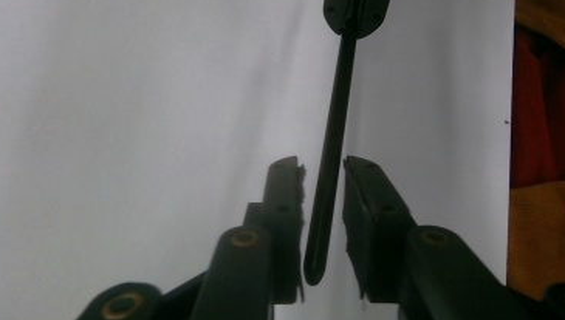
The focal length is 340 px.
[request] please estimate depth for the point at (x=260, y=98)
[reply] It's about 17.0 centimeters away.
[request] I want to know how far the point at (x=68, y=8) is from the camera.
[reply] Maybe 17.8 centimeters.
[request] How far is the point at (x=68, y=8) located from the point at (x=260, y=98)?
[reply] Looks like 11.2 centimeters.
